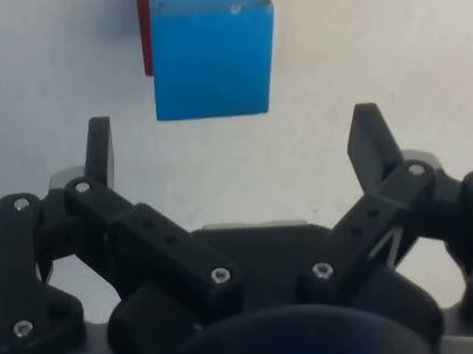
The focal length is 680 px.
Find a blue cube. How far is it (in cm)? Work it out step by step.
Location: (212, 18)
Endpoints: (153, 48), (271, 40)
Size in the image = √((271 - 153)² + (48 - 40)²) = 118 px
True size ≈ 4.9 cm
Distance = focal length · true size / size in the image = 680 · 4.9 / 118 = 28.2 cm
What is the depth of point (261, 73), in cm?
29.1
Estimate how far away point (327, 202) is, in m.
0.460
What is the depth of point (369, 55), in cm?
39.5
